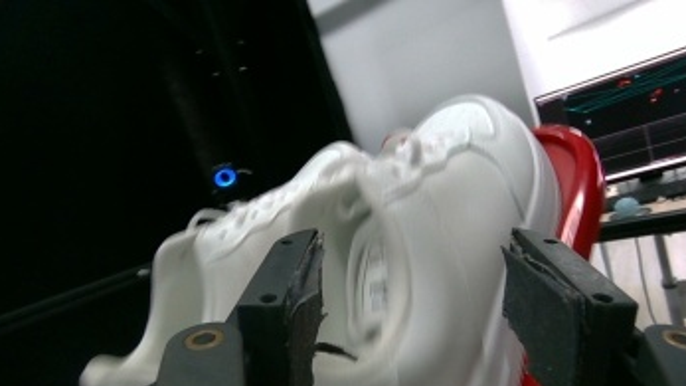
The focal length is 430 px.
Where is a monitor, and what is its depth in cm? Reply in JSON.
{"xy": [669, 113], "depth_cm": 137.5}
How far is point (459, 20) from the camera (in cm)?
157.4
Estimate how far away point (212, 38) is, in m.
1.513
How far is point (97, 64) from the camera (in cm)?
125.0
